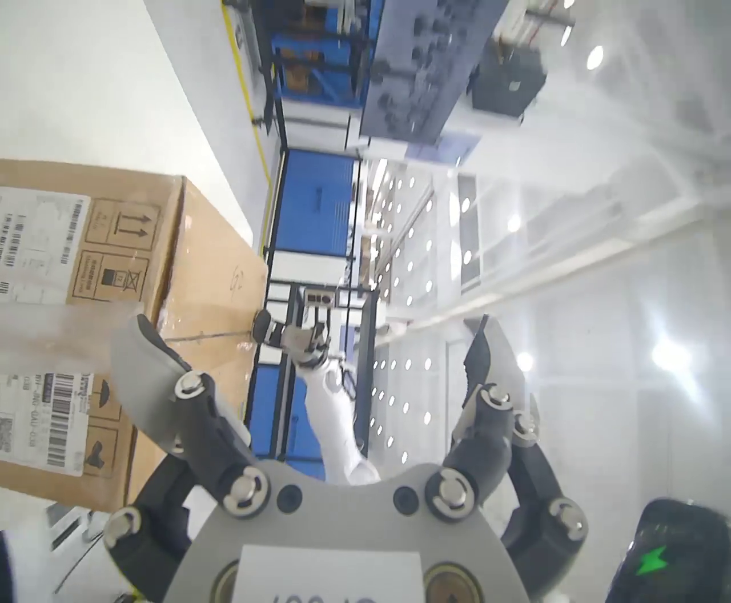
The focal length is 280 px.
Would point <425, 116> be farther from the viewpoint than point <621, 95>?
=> no
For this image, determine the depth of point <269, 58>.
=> 2.27 m
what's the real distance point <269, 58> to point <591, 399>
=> 5.67 m
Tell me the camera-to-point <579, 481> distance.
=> 3.40 m
